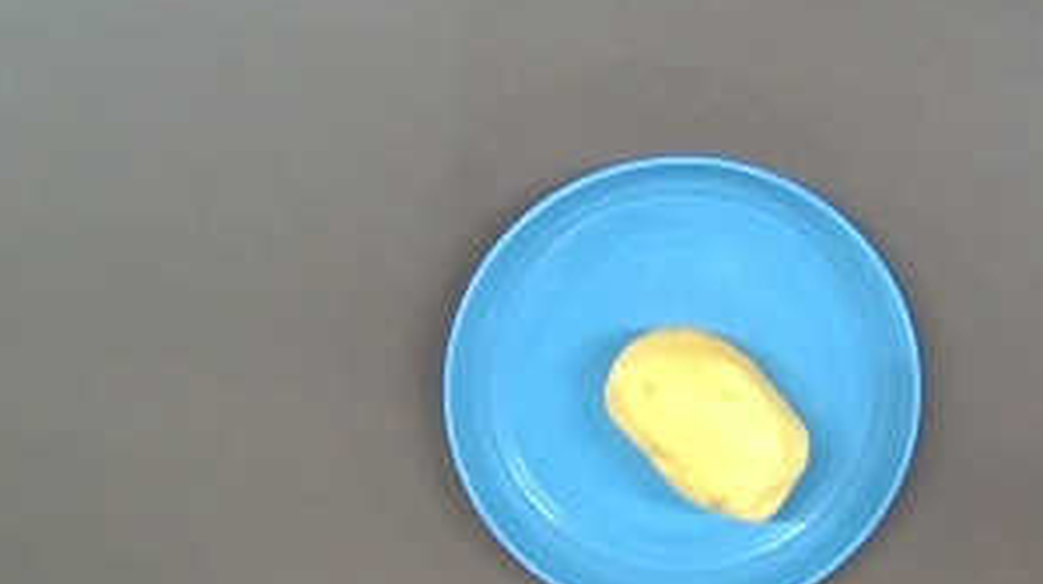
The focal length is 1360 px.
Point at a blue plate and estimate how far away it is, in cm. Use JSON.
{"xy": [715, 246], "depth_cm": 56.4}
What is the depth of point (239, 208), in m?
0.567
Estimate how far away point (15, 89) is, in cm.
55.6
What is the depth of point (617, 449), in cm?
58.5
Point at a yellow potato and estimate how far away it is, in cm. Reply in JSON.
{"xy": [691, 396], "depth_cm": 53.9}
